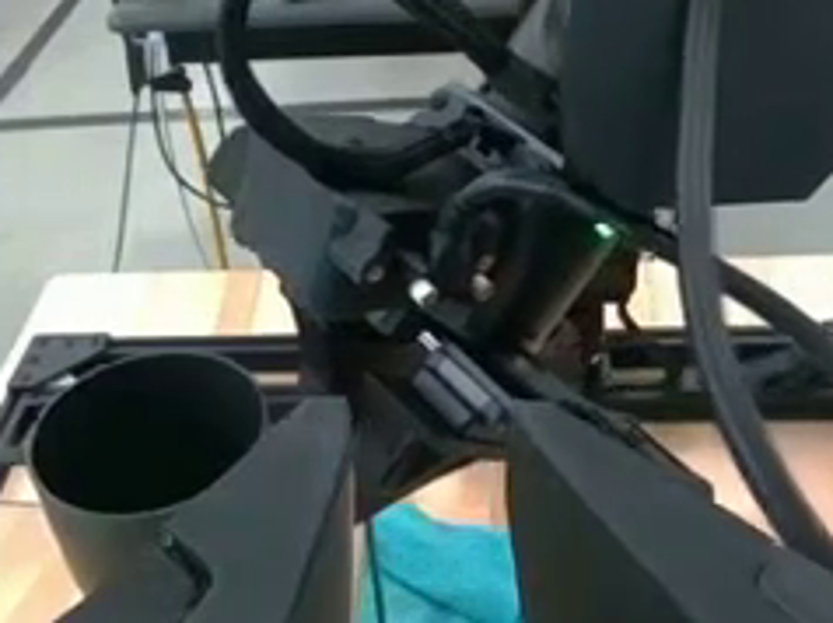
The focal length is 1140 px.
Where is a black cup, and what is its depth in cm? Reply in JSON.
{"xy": [152, 428], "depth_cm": 39.5}
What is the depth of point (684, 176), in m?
0.23
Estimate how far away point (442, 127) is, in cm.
31.7
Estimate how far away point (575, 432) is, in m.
0.10
